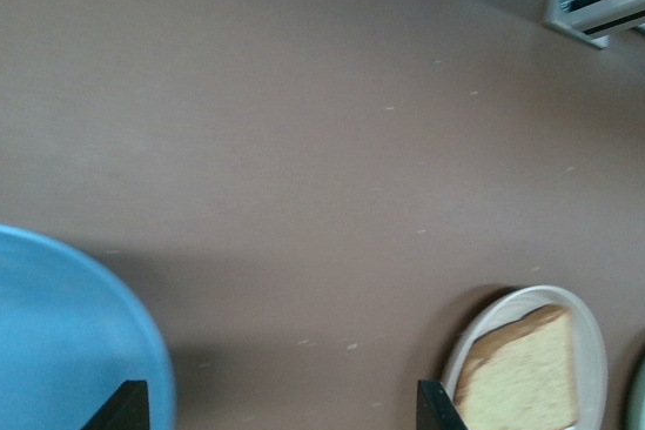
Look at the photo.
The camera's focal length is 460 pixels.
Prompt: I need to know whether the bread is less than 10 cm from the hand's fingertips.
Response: no

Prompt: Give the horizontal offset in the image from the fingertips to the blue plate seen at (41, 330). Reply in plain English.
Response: Maybe 13.0 cm to the left.

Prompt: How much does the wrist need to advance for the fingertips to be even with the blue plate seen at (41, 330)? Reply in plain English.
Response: Estimated 6.9 cm.

